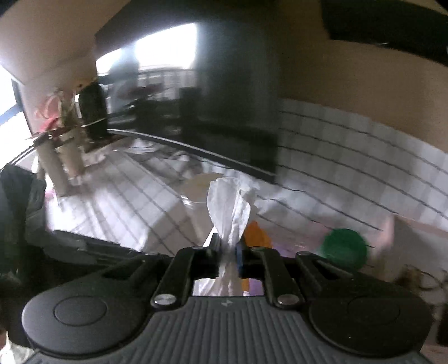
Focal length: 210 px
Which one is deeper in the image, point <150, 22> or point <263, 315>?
point <150, 22>
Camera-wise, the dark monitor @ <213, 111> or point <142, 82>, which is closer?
the dark monitor @ <213, 111>
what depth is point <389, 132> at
approx. 262 mm
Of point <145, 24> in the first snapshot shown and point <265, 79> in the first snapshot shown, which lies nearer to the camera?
point <265, 79> in the first snapshot shown
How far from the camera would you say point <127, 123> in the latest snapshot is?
approx. 613 mm
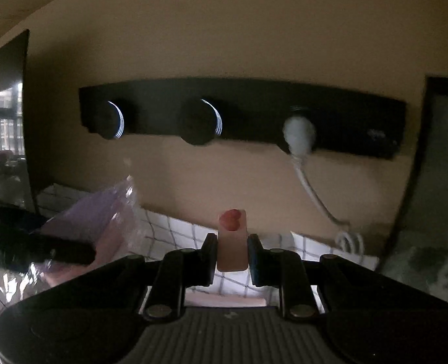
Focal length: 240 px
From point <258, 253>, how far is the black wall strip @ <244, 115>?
approx. 235 mm
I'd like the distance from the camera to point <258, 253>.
approx. 104 mm
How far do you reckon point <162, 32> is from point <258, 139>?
approx. 207 mm
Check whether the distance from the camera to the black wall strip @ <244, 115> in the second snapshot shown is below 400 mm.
yes
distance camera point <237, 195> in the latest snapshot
approx. 363 mm
